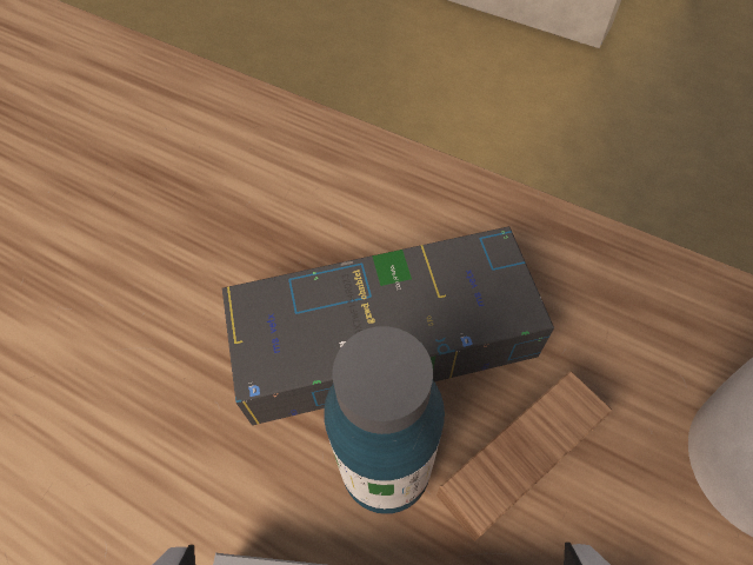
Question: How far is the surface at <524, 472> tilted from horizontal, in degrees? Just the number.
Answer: 0

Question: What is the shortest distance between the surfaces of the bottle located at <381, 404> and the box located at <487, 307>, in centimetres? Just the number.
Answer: 1.4

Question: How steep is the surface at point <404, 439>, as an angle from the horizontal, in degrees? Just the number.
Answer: 71

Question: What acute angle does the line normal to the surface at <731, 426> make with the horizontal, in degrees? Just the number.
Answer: 3

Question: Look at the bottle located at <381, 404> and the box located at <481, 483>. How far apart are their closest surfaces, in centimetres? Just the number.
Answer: 0.6

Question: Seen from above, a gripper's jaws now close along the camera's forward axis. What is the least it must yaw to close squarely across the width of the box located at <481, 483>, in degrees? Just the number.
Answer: 39

